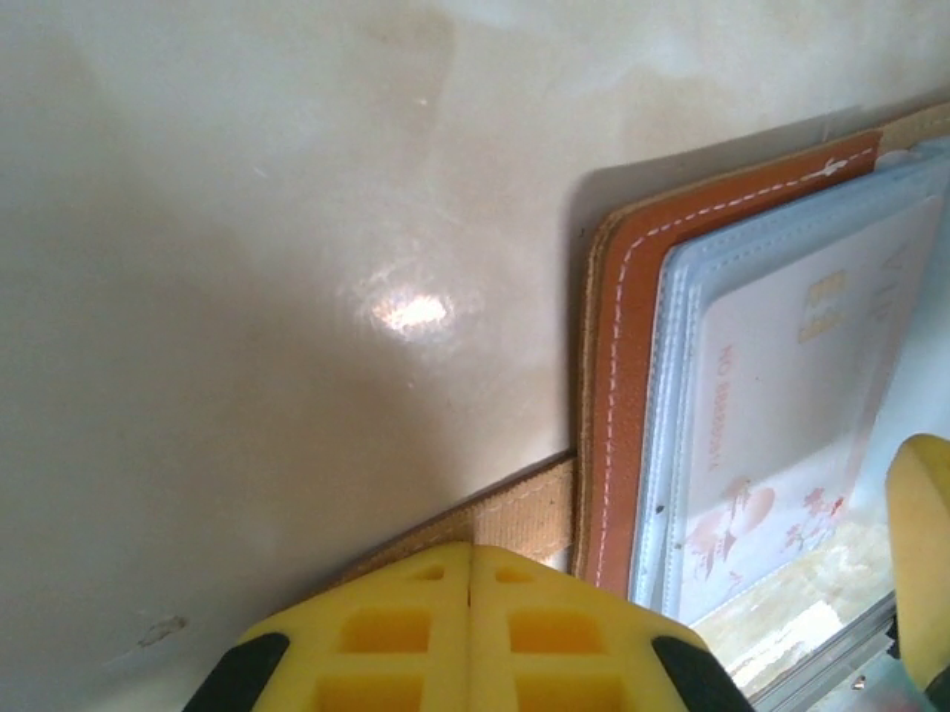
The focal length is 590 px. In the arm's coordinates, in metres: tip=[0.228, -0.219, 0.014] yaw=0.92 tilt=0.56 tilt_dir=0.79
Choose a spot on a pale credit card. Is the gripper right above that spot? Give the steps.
Pale credit card: at (772, 432)
Where the gripper would land: (462, 563)
Offset right in the image ~ 0.063 m
Offset up in the image ~ 0.010 m
Image right, in the arm's axes = (cos(yaw), sin(yaw)) = (cos(0.92), sin(0.92)) = (0.606, 0.796)
Image up, in the arm's axes = (-sin(yaw), cos(yaw)) = (-0.796, 0.606)
Move = offset right * image right + offset up * image up = 0.063 * (0.606, 0.796) + 0.010 * (-0.796, 0.606) = (0.030, 0.056) m
New position = tip + move = (0.228, -0.219) + (0.030, 0.056) = (0.258, -0.163) m
Length of the move = sqrt(0.030**2 + 0.056**2) = 0.064 m
Lined up (within 0.02 m)? 0.064 >= 0.02, so no
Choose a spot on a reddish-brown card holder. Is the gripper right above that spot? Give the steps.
Reddish-brown card holder: at (631, 371)
Where the gripper would land: (462, 563)
Offset right in the image ~ 0.023 m
Offset up in the image ~ 0.034 m
Image right, in the arm's axes = (cos(yaw), sin(yaw)) = (cos(0.92), sin(0.92)) = (0.606, 0.796)
Image up, in the arm's axes = (-sin(yaw), cos(yaw)) = (-0.796, 0.606)
Move = offset right * image right + offset up * image up = 0.023 * (0.606, 0.796) + 0.034 * (-0.796, 0.606) = (-0.013, 0.039) m
New position = tip + move = (0.228, -0.219) + (-0.013, 0.039) = (0.215, -0.180) m
Length of the move = sqrt((-0.013)**2 + 0.039**2) = 0.041 m
Lined up (within 0.02 m)? 0.041 >= 0.02, so no
